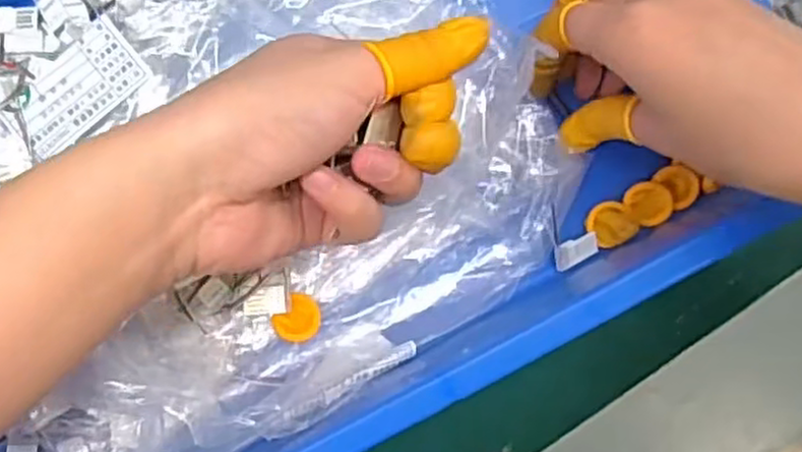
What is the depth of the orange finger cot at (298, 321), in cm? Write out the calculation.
Edges: (295, 292), (295, 344)
True span ≈ 2.1 cm
Span in the image = 344 - 292 = 52 px
Focal length ≈ 750 px
Distance from the camera = focal length × true span / span in the image = 750 × 2.1 / 52 = 30.3 cm
